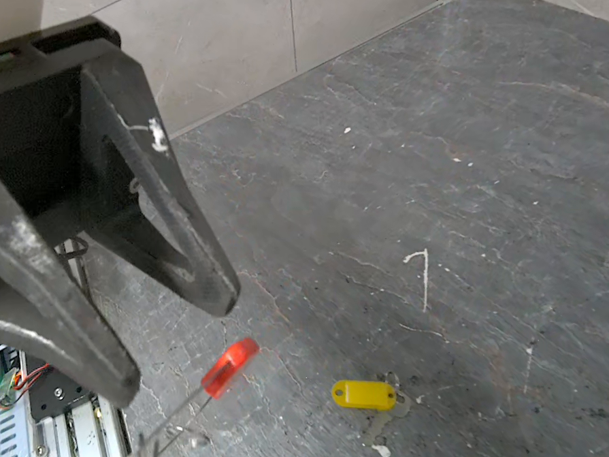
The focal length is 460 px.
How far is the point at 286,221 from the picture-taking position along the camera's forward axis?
21.77 inches

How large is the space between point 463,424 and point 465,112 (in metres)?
0.37

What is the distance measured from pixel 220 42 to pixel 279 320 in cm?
45.8

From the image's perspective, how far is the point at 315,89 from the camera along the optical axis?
0.72 meters

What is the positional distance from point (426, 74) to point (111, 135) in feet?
2.05

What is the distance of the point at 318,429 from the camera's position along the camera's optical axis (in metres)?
0.40

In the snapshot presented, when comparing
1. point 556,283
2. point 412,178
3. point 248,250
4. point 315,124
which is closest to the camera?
point 556,283

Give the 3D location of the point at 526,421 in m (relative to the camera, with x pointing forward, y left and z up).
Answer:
(0.406, -0.153, -0.135)

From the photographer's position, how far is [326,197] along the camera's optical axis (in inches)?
22.52

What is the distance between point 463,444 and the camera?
0.39 m

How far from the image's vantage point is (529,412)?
0.41 meters

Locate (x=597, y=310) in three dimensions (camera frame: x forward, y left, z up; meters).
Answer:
(0.465, -0.221, -0.064)

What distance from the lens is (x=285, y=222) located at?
551 mm

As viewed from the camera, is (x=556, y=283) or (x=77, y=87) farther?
(x=556, y=283)

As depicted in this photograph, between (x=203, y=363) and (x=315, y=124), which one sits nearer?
(x=203, y=363)

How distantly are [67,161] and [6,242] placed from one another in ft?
0.21

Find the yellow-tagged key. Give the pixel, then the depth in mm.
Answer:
(363, 396), 413 mm

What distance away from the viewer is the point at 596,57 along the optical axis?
682 millimetres
